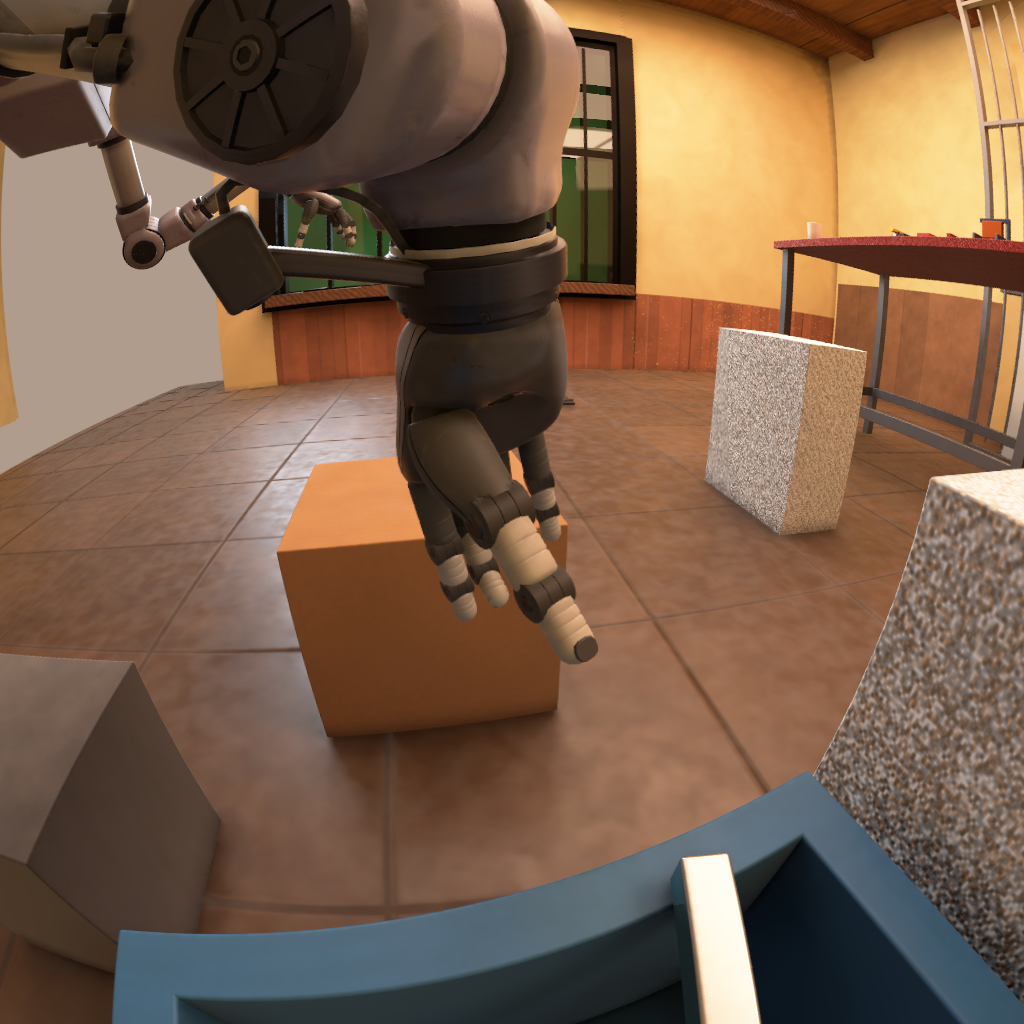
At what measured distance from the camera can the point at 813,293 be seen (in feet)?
11.401

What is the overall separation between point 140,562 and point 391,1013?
1089 mm

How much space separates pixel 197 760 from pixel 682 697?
23.79 inches

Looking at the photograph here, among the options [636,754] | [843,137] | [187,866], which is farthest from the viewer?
[843,137]

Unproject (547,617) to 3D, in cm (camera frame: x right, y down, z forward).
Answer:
(1.3, 3.8, 18.1)

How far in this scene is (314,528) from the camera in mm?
489

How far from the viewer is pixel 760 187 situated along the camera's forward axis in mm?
3078

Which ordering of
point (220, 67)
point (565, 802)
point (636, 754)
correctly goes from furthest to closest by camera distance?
1. point (636, 754)
2. point (565, 802)
3. point (220, 67)

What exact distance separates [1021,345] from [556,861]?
260.5cm

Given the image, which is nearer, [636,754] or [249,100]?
[249,100]

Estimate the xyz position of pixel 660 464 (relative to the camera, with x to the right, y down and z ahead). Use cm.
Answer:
(44.1, -14.1, 148.3)

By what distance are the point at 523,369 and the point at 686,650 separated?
621 millimetres

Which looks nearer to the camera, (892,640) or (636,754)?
(892,640)

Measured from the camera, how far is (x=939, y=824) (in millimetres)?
158

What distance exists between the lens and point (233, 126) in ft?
0.217

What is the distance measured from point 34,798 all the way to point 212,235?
0.346m

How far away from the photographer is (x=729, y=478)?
1227 millimetres

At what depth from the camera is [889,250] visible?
3.867 feet

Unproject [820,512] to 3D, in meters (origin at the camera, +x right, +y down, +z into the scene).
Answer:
(0.700, 0.001, 1.028)

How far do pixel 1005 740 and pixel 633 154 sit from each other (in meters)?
3.785

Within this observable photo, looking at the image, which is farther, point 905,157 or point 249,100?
point 905,157

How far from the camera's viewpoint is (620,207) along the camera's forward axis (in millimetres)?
3026

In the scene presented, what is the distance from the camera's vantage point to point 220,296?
111mm
